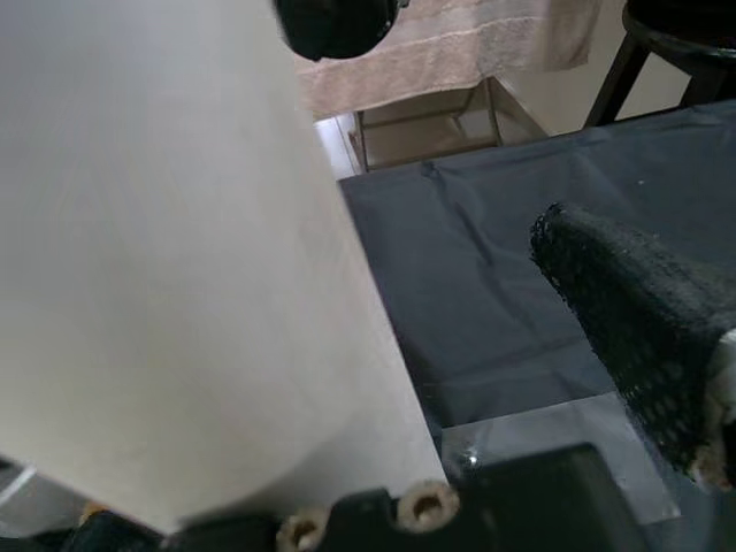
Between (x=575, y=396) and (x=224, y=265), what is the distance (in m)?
0.232

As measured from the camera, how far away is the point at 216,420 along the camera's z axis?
0.206 feet

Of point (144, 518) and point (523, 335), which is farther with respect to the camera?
point (523, 335)

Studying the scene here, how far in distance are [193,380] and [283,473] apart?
23 millimetres

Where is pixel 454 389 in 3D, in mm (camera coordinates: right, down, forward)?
(43, 59, 232)

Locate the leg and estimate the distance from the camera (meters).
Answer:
[174,254], 0.052 meters

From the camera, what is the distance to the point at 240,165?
0.052m

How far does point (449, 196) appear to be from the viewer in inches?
13.38

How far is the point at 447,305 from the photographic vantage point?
26.9cm

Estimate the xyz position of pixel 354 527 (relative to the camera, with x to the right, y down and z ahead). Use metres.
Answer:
(-0.002, 0.033, 0.061)

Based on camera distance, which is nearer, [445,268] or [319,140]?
[319,140]

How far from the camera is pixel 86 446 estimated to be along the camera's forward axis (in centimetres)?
6.0

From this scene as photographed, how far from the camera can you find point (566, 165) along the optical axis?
15.32 inches

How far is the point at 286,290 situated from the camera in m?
0.058

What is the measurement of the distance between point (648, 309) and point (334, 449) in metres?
0.051

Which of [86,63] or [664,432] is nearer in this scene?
[86,63]

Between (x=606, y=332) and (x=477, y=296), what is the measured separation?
20.5 centimetres

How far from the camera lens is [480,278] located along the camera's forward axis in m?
0.287
